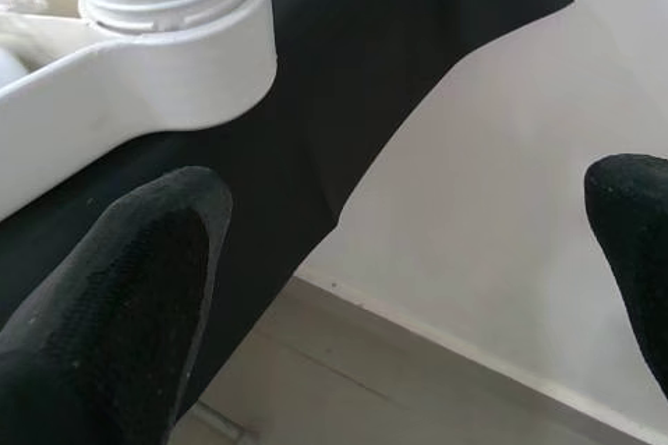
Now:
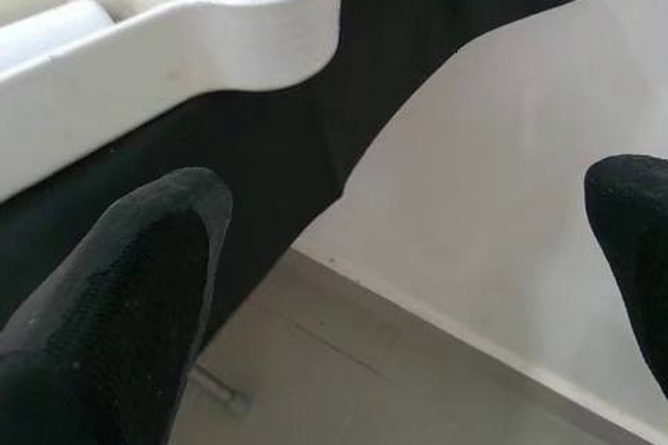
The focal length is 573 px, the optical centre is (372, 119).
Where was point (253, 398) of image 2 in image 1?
[261, 432]
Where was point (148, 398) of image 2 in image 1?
on the gripper
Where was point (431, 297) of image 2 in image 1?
[438, 317]
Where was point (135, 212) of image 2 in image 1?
on the gripper
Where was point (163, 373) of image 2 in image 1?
on the gripper
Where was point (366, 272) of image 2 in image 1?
[369, 295]
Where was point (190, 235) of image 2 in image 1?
on the gripper
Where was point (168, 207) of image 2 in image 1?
on the gripper
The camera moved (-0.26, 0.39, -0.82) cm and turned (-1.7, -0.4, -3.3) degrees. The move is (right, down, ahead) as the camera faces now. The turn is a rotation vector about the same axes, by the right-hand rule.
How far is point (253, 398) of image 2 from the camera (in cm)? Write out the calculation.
Same point in image 1: (261, 432)
Lens distortion: small
With the camera's turn undone = (261, 432) rotated by (1.7, 0.4, 3.3) degrees = (250, 403)
Parallax in y = 403 - 398 = 5 px, too small to triangulate
Depth ≈ 82.3 cm
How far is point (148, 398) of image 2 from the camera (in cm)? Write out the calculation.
Same point in image 1: it moves with the camera, so can't triangulate
Depth ≈ 6.7 cm
